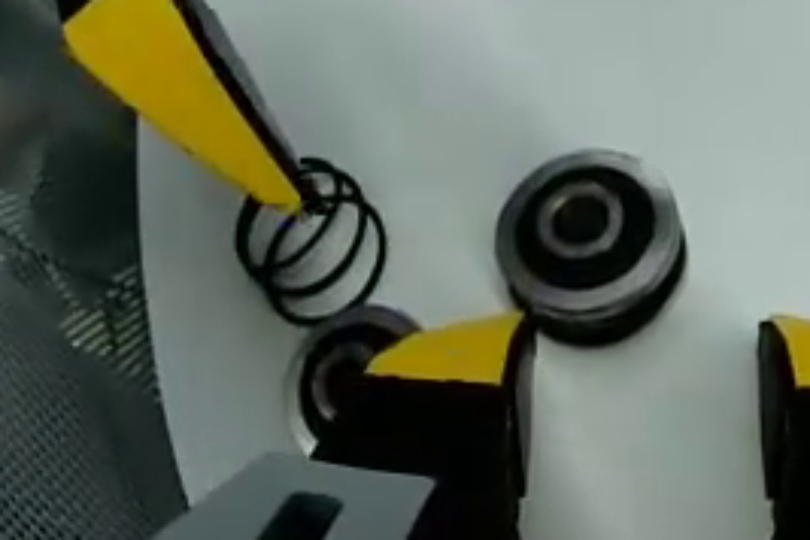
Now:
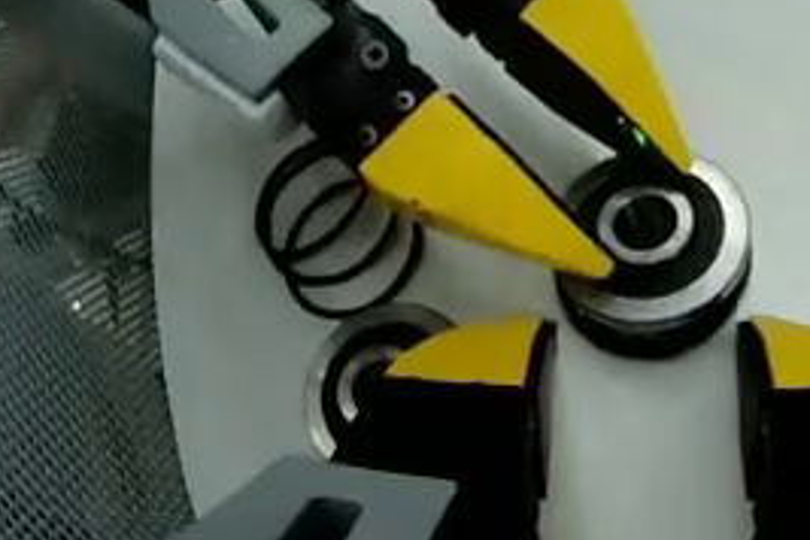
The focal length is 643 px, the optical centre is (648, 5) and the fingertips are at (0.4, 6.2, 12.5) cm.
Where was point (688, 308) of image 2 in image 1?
[623, 295]
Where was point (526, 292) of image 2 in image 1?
[485, 291]
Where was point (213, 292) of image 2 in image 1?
[197, 308]
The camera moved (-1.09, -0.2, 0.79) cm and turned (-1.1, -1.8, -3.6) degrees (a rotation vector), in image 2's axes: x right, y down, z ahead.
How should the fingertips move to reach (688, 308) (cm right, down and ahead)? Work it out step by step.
In image 1: (623, 295)
Lens distortion: too large to triangulate
Depth ≈ 11.1 cm
Right of the camera ≈ 0.8 cm
Down from the camera ≈ 5.7 cm
From the fingertips = (right, down, depth) − fingertips = (0.8, 5.7, 11.1) − (0.4, 6.2, 12.5) = (0.4, -0.5, -1.4) cm
Between the fingers? yes
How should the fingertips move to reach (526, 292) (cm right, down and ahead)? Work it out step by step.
In image 1: (485, 291)
Lens distortion: too large to triangulate
Depth ≈ 13.5 cm
Right of the camera ≈ -2.8 cm
Down from the camera ≈ 6.6 cm
From the fingertips = (right, down, depth) − fingertips = (-2.8, 6.6, 13.5) − (0.4, 6.2, 12.5) = (-3.2, 0.4, 1.0) cm
Between the fingers? maybe
